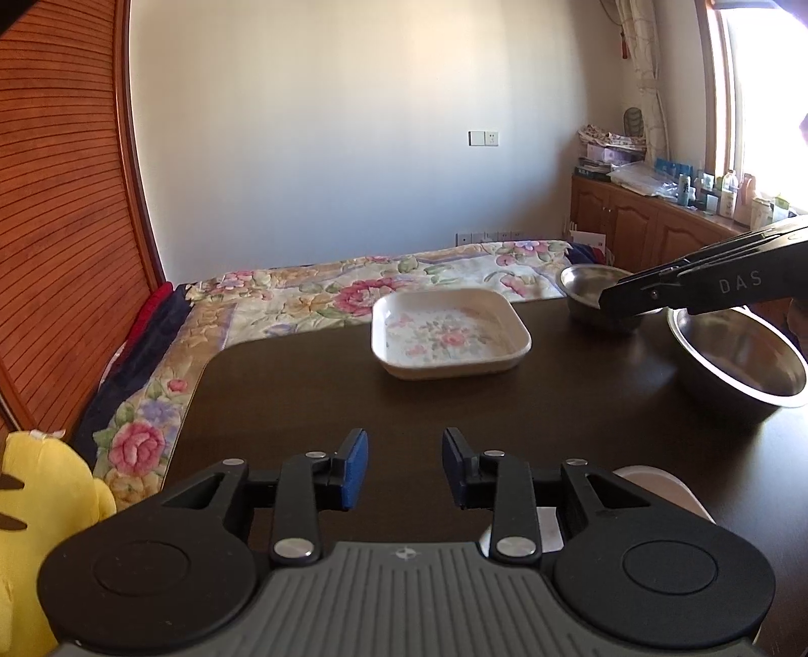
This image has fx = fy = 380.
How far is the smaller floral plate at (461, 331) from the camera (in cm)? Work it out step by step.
True span ≈ 14.0 cm
Opposite edges: (371, 336), (526, 330)
Apparent span = √((526 − 371)² + (336 − 330)²) = 155 px
Depth = focal length × true span ÷ apparent span = 380 × 14.0 ÷ 155 = 34.3 cm
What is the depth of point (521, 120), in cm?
166.0
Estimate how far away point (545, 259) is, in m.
1.221
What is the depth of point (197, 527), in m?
0.061
